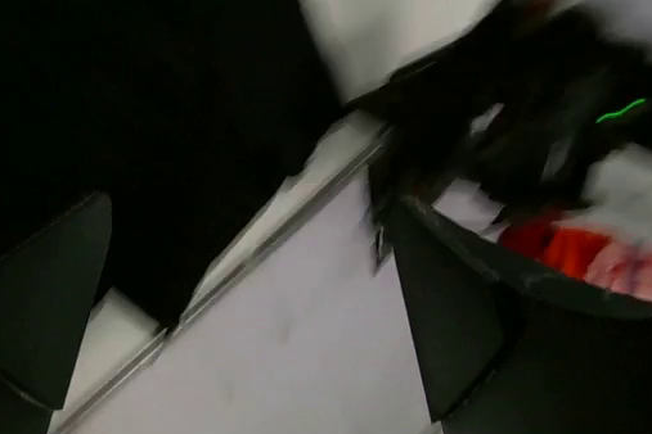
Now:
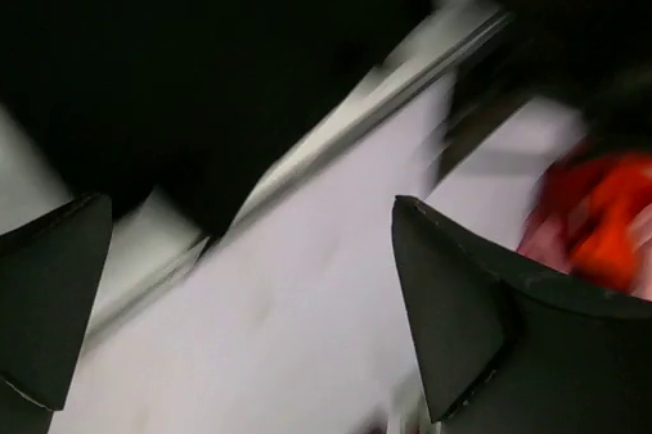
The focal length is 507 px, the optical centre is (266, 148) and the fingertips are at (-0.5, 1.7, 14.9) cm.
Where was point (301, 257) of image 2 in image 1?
[259, 338]
